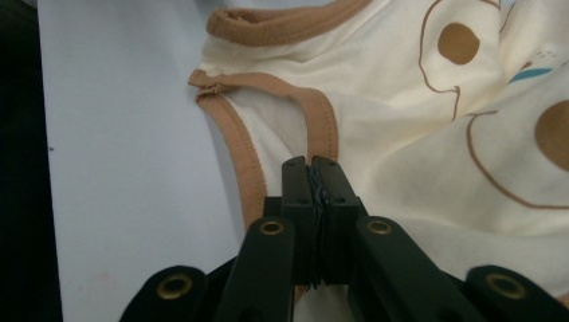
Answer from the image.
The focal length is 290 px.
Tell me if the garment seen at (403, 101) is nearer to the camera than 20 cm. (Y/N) Y
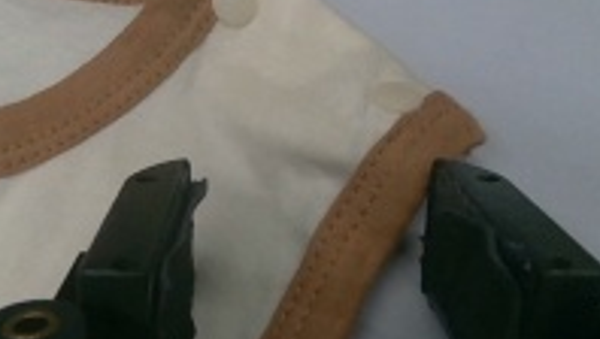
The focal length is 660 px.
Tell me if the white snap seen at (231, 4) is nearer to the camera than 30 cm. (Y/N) Y
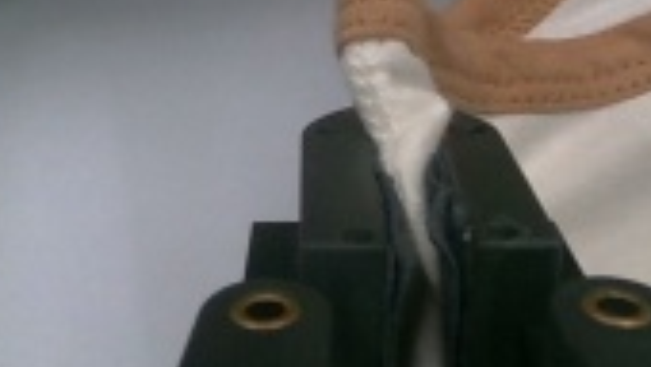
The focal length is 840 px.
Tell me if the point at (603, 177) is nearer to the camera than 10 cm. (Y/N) N
